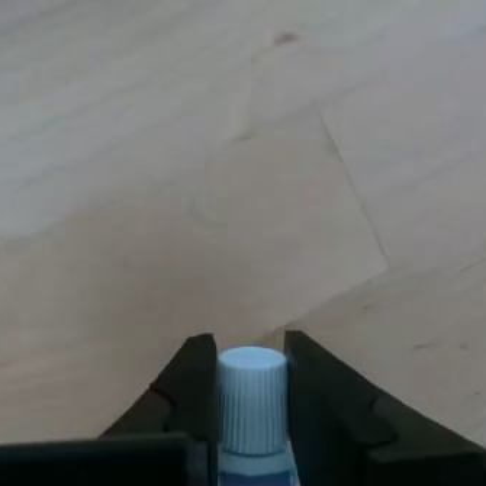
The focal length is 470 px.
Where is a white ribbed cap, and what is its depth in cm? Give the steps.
Pixel: (251, 364)
Edge pixels: (253, 347), (253, 454)
Size in the image = 454 - 347 = 107 px
Physical size ≈ 2.1 cm
Distance from the camera = focal length · physical size / size in the image = 470 · 2.1 / 107 = 9.2 cm
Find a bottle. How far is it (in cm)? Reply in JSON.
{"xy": [257, 463], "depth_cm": 9.1}
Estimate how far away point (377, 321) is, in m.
0.123
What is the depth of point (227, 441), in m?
0.092
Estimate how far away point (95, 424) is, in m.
0.111
